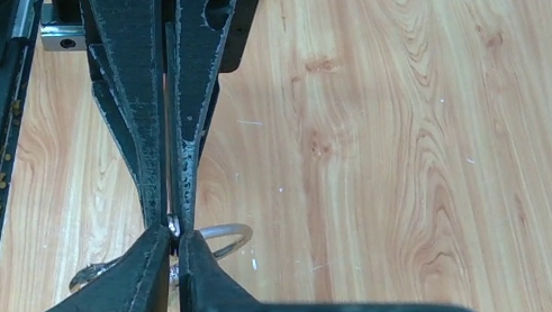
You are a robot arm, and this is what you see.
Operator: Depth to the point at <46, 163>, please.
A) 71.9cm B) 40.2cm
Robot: B
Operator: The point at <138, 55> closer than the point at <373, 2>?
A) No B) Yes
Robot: B
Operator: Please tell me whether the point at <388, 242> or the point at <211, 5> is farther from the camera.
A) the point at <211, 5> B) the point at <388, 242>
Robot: B
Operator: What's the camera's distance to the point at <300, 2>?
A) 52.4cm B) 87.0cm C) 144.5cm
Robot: A
